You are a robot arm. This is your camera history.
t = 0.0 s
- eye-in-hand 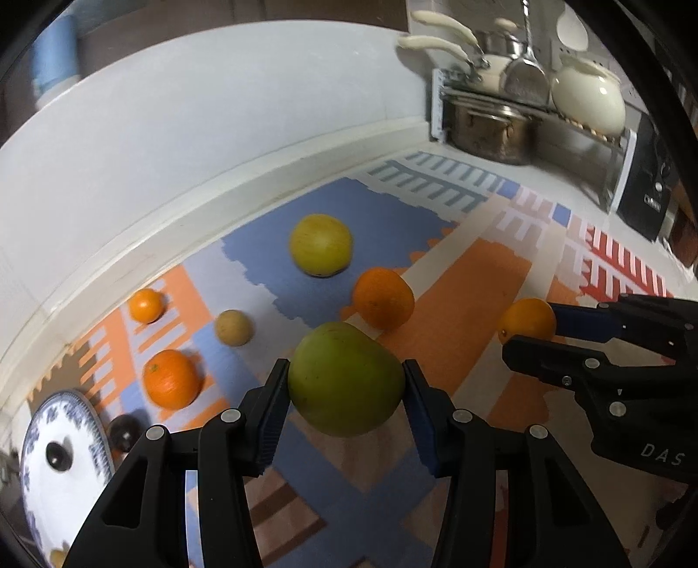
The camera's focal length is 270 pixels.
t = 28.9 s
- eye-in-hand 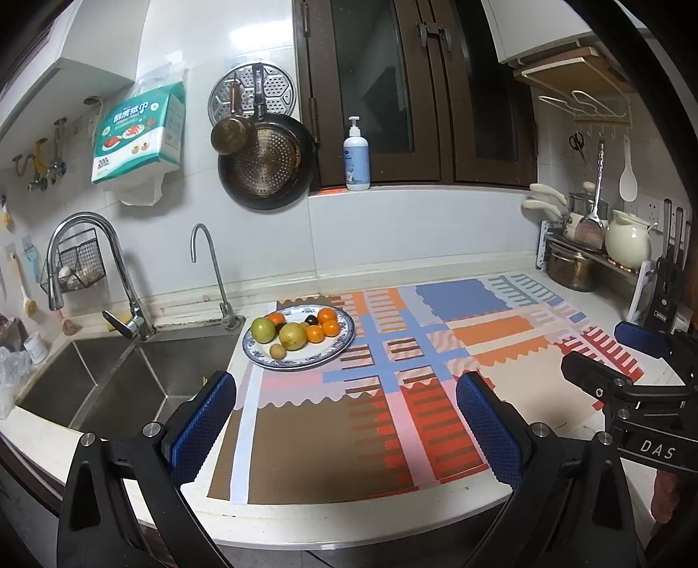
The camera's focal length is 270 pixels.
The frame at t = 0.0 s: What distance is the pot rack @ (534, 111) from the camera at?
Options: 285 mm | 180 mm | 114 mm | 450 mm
285 mm
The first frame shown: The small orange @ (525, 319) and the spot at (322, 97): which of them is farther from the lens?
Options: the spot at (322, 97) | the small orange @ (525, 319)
the spot at (322, 97)
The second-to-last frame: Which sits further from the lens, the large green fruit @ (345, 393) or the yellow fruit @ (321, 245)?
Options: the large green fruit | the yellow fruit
the yellow fruit
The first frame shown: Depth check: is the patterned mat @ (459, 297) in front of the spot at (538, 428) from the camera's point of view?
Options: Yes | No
No
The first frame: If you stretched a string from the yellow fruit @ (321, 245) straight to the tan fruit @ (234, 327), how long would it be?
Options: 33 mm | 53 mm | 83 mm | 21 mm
83 mm
